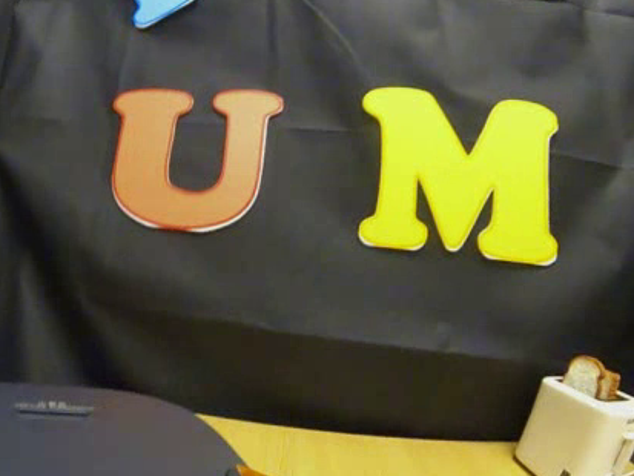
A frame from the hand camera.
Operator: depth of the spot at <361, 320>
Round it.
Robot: 73 cm
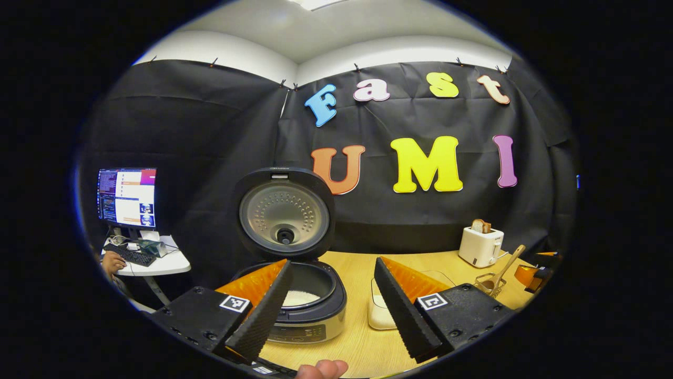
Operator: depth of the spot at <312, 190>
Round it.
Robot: 30 cm
